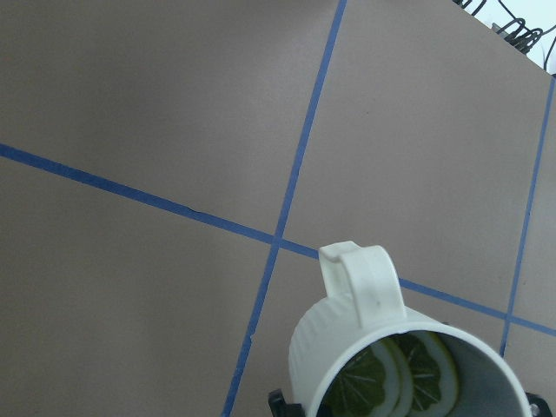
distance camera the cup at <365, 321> Somewhere near 17.3 cm.
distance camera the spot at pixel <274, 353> Somewhere near 43.2 cm.
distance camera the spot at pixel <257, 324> Somewhere near 42.5 cm.
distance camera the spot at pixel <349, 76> Somewhere near 48.7 cm.
